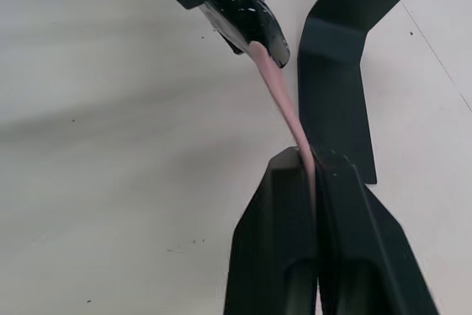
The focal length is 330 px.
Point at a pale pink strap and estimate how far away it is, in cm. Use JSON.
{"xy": [278, 81], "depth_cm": 8.5}
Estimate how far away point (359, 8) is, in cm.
22.2
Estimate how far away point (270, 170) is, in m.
0.077
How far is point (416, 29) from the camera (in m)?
0.294
